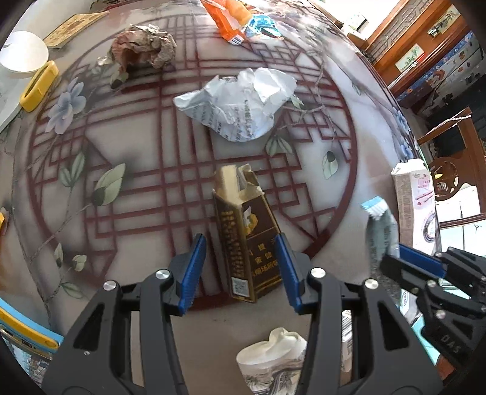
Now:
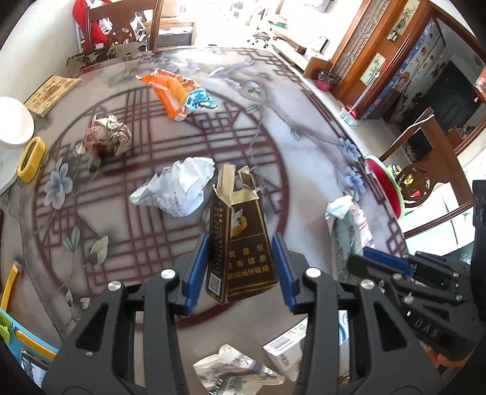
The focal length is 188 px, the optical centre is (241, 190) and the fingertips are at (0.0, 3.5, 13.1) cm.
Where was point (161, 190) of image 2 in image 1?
[221, 99]
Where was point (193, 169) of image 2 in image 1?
[271, 79]
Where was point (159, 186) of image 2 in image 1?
[220, 92]
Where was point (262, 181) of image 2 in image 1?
[331, 124]
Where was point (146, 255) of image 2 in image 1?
[181, 193]
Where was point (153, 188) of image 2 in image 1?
[212, 91]
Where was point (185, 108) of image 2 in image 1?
[245, 29]
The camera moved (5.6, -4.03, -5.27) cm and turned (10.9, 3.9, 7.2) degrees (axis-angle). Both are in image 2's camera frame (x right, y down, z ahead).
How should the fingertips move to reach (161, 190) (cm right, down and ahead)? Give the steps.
Match in image 1: (221, 99)
Lens distortion: too large to triangulate
Estimated depth ≈ 18.3 cm
Right of the camera ≈ -8.4 cm
Down from the camera ≈ 0.0 cm
Offset = (right, down, depth) − fingertips = (-8.4, 0.0, 18.3) − (0.0, 3.5, 13.1) = (-8.4, -3.5, 5.2) cm
Between the fingers? no
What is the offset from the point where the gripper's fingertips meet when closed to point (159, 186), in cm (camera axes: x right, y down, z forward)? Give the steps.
Match in image 1: (220, 92)
Lens distortion: too large to triangulate
Estimated depth ≈ 18.2 cm
Right of the camera ≈ -8.6 cm
Down from the camera ≈ -0.4 cm
Offset = (right, down, depth) − fingertips = (-8.6, -0.4, 18.2) − (0.0, 3.5, 13.1) = (-8.6, -3.9, 5.1) cm
Between the fingers? no
